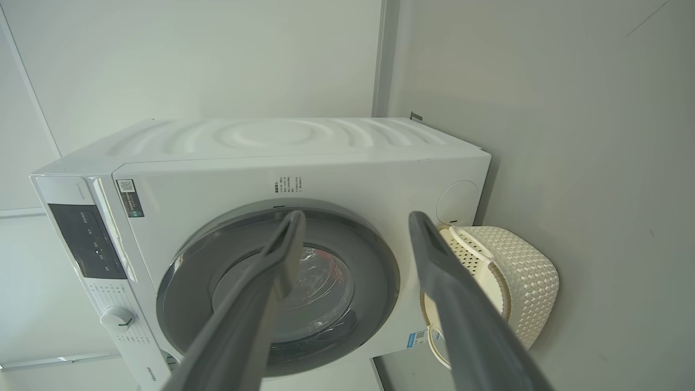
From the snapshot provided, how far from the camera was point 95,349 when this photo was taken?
46.41 inches

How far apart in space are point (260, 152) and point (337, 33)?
0.599 m

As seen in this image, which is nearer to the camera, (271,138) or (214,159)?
(214,159)

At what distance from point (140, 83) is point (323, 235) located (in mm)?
784

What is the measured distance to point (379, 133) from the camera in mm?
547

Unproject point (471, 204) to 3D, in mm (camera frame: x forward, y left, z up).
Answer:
(516, -242, -21)

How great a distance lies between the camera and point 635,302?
1.036ft

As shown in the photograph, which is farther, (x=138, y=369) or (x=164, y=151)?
(x=138, y=369)

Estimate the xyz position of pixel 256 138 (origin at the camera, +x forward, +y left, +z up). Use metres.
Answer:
(0.519, 0.173, 0.106)

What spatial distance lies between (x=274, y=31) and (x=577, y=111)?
0.790m

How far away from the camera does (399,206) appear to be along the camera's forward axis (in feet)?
1.602

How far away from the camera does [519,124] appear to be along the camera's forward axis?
50.9 cm

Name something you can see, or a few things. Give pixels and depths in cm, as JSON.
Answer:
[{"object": "door", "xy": [184, 288], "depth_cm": 43.3}, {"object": "basket", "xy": [532, 271], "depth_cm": 39.7}]

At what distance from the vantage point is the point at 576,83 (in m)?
0.400

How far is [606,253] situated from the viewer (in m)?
0.355

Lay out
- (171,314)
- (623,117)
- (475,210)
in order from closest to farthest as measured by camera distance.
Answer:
1. (623,117)
2. (171,314)
3. (475,210)

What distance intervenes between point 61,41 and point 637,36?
1238 millimetres

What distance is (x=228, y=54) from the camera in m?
0.806
